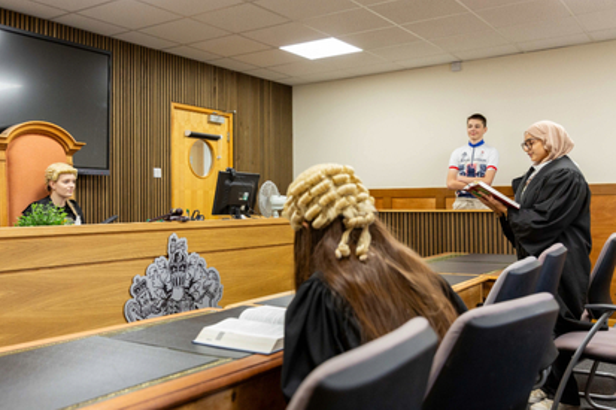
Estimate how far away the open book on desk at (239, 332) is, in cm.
152.3
